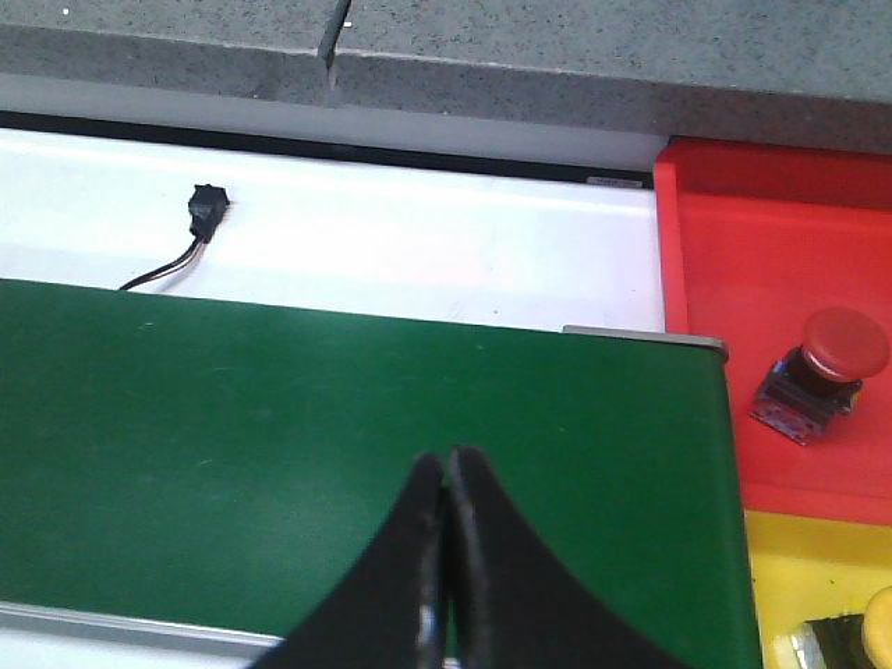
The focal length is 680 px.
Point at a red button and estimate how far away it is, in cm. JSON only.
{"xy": [846, 344], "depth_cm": 32.3}
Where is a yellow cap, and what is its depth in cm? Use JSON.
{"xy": [878, 616], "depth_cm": 25.8}
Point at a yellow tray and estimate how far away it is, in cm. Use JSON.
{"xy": [818, 567], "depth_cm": 34.0}
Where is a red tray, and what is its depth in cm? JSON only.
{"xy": [775, 236], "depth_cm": 46.1}
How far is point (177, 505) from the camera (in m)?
0.287
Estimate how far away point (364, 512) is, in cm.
28.6
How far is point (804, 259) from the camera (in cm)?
45.1
